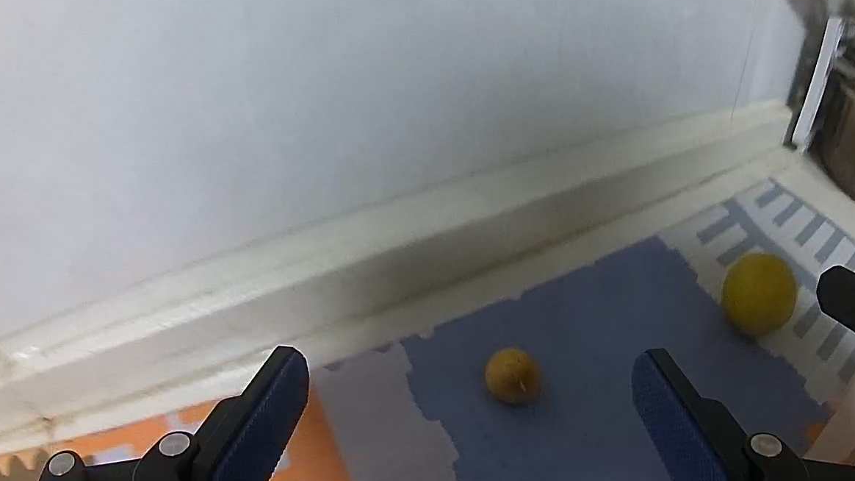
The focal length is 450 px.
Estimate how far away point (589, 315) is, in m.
0.250
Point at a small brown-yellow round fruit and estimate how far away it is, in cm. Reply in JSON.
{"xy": [510, 375], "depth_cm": 20.0}
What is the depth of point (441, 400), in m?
0.210
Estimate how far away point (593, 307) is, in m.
0.255
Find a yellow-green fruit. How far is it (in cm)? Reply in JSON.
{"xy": [759, 296], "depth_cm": 21.4}
